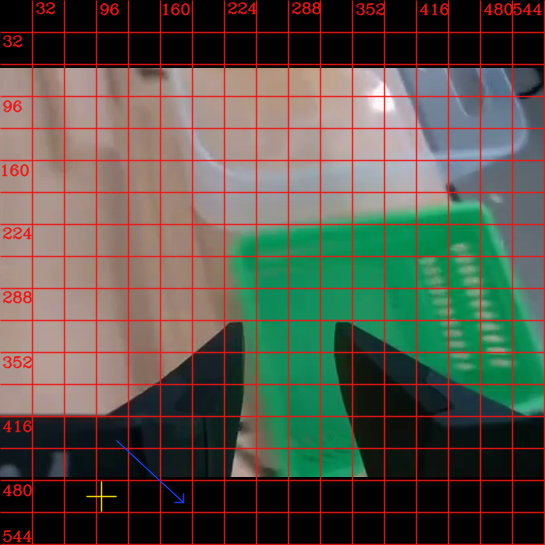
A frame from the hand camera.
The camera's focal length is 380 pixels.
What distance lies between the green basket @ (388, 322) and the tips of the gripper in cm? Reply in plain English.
About 15.3 centimeters from the green basket @ (388, 322).
